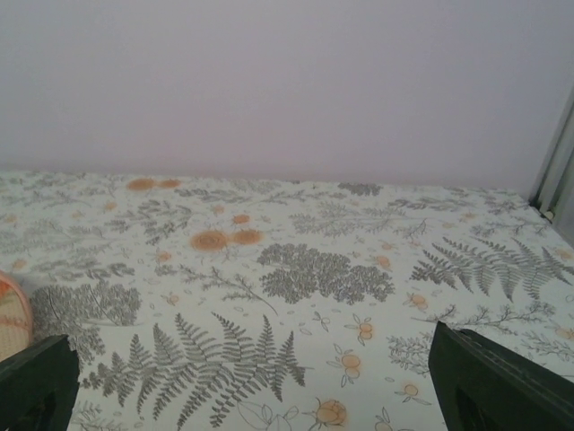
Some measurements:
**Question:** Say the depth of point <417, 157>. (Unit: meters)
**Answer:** ~0.53m

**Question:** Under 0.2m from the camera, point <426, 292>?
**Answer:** No

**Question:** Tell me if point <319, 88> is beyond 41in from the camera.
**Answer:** No

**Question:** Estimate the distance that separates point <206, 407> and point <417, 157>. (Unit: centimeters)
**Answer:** ~41cm

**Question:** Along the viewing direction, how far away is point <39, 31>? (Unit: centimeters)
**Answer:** ~46cm

